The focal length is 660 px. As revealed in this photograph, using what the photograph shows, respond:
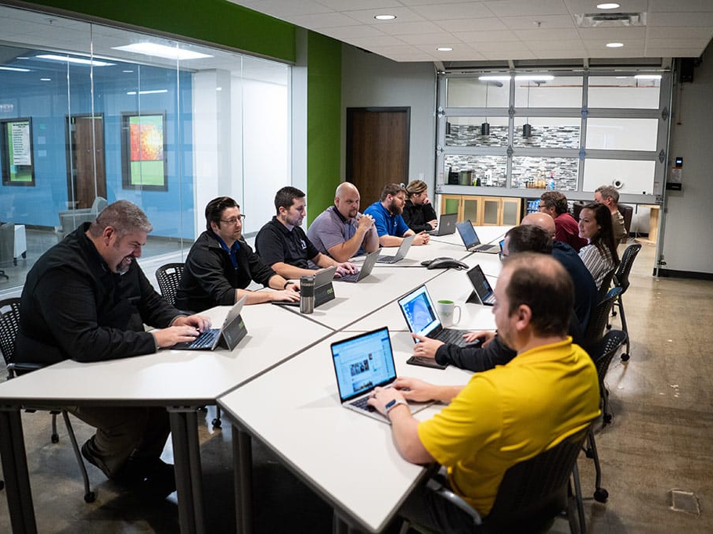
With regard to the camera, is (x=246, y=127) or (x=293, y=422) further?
(x=246, y=127)

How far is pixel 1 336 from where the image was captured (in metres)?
3.07

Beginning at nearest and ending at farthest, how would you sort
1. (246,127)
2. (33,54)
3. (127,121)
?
1. (33,54)
2. (127,121)
3. (246,127)

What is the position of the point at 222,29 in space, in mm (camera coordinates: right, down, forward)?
(-1394, -2478, 6836)

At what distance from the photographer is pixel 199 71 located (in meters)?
6.65

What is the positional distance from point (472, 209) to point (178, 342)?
23.7ft

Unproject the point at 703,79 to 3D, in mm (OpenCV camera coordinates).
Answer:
(4217, -2279, 7995)

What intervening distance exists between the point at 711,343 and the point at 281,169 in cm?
527

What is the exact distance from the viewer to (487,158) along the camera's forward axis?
30.6ft

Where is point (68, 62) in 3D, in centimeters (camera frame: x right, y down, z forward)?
(-226, -161, 514)

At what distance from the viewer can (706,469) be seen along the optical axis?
3408 millimetres

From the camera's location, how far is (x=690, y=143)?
26.8 feet

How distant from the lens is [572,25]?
19.2 feet

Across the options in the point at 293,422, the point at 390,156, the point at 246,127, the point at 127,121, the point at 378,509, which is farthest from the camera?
the point at 390,156

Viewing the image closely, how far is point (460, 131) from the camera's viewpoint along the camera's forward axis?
30.5 ft

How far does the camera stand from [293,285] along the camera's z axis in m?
3.88

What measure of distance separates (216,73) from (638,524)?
580 cm

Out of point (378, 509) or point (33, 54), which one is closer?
point (378, 509)

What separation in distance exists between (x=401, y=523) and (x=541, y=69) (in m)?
7.44

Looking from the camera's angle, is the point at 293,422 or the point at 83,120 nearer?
the point at 293,422

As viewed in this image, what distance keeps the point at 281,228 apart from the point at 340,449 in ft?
8.81

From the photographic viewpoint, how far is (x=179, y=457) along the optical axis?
2.36 m

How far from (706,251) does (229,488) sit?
7357 millimetres
